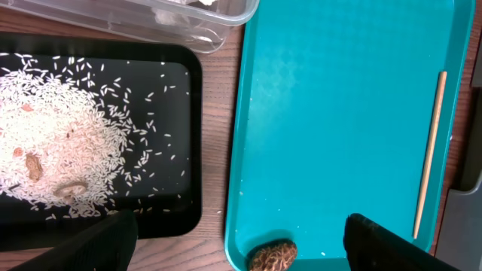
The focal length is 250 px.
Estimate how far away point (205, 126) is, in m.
0.277
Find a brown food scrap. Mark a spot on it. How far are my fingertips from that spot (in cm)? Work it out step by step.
Where the fingertips would meet: pixel (239, 222), depth ≈ 9.5 cm
Brown food scrap: pixel (32, 162), depth ≈ 23.6 cm
Ahead = object depth - fingertip depth = 23.6 - 9.5 = 14.1 cm
Right of the fingertips ≈ -20.3 cm
Down from the fingertips ≈ -0.8 cm
Straight-line distance = sqrt(ahead^2 + right^2 + down^2) = sqrt(14.1^2 + (-20.3)^2 + (-0.8)^2) = 24.7 cm
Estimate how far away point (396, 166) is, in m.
0.339
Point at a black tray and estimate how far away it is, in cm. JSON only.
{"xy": [27, 232], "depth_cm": 24.0}
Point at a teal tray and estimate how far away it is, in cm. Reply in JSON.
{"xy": [345, 57], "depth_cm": 30.4}
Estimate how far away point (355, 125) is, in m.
0.318
